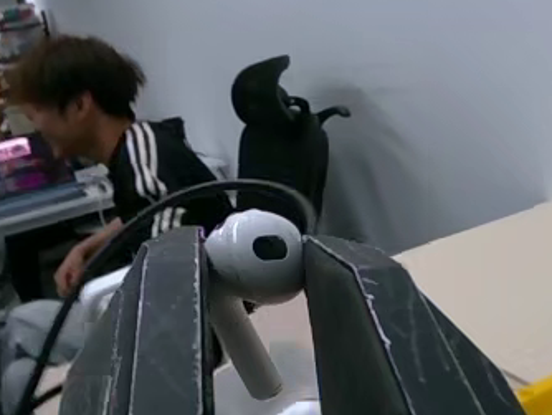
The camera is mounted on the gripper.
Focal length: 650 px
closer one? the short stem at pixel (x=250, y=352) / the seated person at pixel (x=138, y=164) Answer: the short stem
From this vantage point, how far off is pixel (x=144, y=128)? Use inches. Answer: 46.4 inches
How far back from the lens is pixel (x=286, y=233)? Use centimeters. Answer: 10.3 centimeters
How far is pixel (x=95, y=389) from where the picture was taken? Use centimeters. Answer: 6.2 centimeters
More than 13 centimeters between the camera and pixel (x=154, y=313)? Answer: no
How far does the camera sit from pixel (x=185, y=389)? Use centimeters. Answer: 6.1 centimeters
